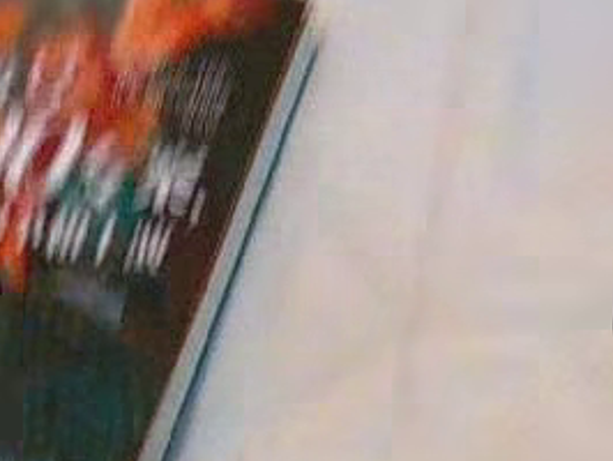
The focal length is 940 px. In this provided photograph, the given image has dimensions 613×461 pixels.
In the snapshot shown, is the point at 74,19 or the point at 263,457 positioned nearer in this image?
the point at 263,457

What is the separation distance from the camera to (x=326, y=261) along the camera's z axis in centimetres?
20.8

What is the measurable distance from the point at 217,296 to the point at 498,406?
2.46 inches

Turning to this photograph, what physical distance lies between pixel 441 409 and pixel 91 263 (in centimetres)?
8.2

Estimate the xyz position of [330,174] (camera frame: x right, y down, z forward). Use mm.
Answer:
(6, -13, 222)

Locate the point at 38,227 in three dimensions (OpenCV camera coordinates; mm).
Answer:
(-63, -1, 216)

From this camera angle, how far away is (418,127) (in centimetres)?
22.9

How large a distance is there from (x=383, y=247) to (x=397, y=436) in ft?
0.146

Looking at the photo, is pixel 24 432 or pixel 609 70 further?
pixel 609 70

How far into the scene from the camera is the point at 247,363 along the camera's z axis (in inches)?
7.67

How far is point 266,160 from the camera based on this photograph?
0.223 metres

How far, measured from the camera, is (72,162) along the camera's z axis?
0.743ft

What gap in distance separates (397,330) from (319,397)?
22 millimetres

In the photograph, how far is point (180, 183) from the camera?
218 mm

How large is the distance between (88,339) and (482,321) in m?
0.082

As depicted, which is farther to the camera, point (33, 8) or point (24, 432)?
point (33, 8)

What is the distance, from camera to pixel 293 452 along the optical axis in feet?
0.599

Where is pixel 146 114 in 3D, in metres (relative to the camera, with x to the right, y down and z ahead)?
(-0.040, -0.029, 0.232)

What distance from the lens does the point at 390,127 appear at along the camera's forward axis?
230 millimetres

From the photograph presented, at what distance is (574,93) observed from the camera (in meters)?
0.230
